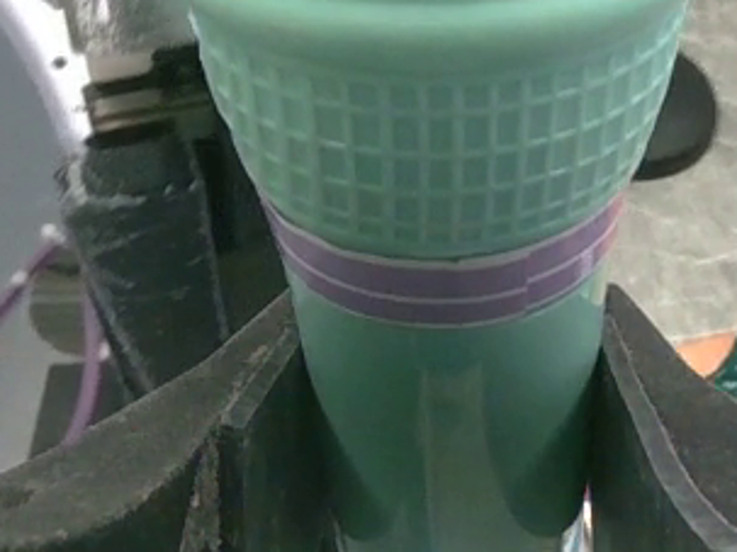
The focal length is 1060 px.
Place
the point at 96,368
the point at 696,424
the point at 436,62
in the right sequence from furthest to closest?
the point at 96,368 → the point at 696,424 → the point at 436,62

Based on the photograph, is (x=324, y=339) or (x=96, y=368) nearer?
(x=324, y=339)

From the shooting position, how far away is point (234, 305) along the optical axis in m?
0.21

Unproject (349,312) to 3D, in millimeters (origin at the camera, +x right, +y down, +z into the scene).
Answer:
(-1, 3, 97)

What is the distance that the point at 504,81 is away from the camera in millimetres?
72

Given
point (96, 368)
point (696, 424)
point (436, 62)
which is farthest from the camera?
point (96, 368)

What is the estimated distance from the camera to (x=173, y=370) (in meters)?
0.20

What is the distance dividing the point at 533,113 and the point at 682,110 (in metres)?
0.61

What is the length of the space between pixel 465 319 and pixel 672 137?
57.8cm

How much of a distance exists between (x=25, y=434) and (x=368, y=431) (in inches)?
20.21

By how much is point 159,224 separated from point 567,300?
9.5cm

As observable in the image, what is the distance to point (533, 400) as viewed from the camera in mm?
106

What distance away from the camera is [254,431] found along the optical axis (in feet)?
0.33

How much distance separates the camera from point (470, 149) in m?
0.08

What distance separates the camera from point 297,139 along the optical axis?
0.08 m

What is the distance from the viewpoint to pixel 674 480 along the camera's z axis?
7.9cm

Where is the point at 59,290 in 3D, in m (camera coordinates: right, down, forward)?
(-0.169, 0.006, 0.616)

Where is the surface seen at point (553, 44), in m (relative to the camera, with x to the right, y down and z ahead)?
(0.013, -0.016, 0.070)

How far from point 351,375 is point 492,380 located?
0.01m

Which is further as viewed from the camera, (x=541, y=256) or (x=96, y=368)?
(x=96, y=368)

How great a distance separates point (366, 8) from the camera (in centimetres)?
6.9

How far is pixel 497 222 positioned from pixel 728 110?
623 mm
